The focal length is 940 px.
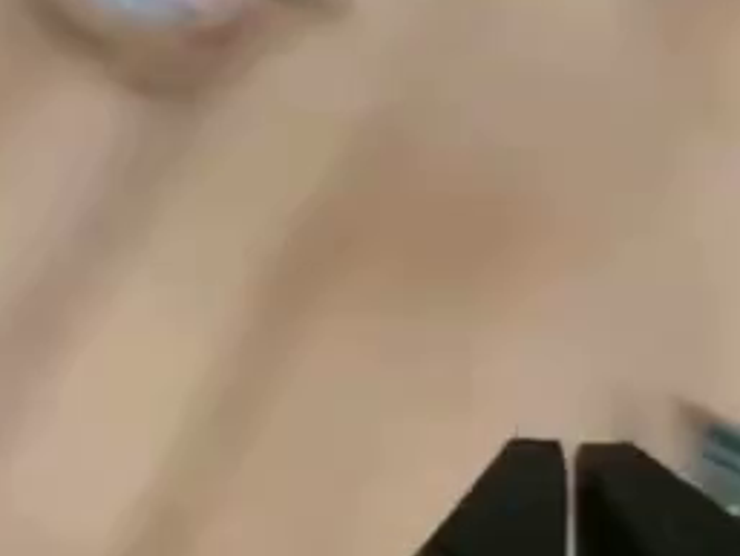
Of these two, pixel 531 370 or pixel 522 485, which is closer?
pixel 522 485

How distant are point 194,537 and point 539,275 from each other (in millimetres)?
119

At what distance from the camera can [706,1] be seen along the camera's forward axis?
346 mm

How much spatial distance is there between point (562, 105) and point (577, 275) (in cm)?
6.6

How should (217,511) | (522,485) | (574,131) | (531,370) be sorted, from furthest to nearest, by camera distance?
(574,131)
(531,370)
(217,511)
(522,485)

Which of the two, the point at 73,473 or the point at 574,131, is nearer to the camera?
the point at 73,473

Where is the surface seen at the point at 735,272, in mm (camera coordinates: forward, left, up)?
(279, -113, 2)

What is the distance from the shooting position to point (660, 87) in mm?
317

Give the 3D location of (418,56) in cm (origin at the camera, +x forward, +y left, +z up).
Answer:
(30.7, -1.7, 7.2)

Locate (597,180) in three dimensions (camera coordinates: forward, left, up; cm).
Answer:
(29.1, -7.2, 3.1)

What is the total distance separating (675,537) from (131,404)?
0.580 ft

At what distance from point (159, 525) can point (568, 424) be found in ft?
0.344

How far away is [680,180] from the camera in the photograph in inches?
11.64

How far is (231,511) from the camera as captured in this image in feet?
0.724

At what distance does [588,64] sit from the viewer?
1.040 feet

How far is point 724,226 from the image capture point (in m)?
0.288

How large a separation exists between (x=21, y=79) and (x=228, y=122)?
0.059 metres

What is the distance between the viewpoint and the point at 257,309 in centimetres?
25.0

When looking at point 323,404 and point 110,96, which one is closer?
point 323,404

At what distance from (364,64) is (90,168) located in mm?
91

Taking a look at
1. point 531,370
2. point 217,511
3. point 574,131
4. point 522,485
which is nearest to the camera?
point 522,485

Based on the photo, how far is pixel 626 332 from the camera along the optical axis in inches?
10.29

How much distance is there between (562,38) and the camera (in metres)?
0.322
